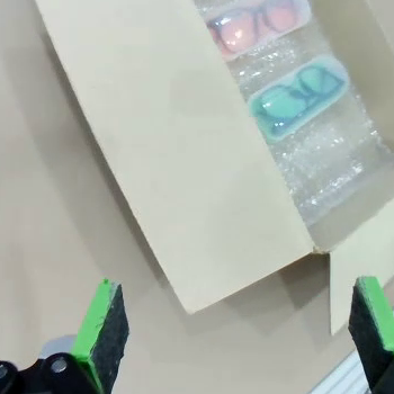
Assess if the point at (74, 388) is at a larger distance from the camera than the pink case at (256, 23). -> no
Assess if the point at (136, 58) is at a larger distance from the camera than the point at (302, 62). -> no
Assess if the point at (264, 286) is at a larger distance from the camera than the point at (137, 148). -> yes
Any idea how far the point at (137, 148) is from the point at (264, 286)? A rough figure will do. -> It comes to 216mm.
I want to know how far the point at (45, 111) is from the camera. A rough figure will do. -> It's 370mm away.
